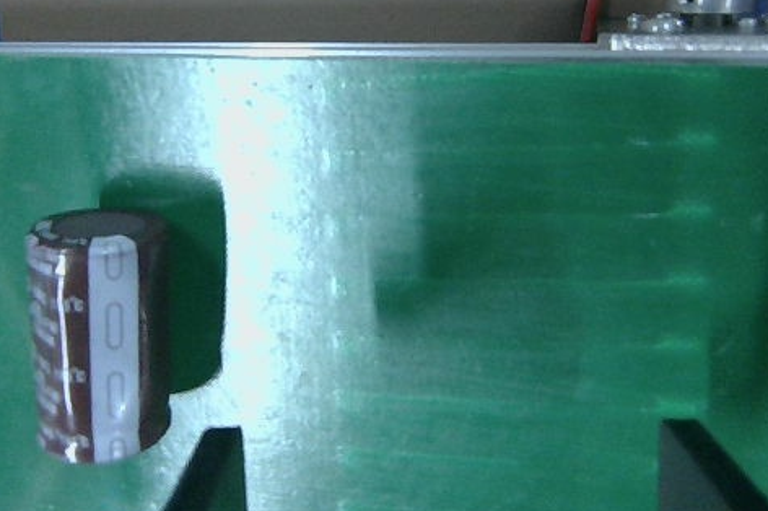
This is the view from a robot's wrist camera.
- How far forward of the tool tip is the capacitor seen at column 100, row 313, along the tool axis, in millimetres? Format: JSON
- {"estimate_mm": 14}
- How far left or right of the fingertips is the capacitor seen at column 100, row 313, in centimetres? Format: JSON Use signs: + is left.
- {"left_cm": 7.9}
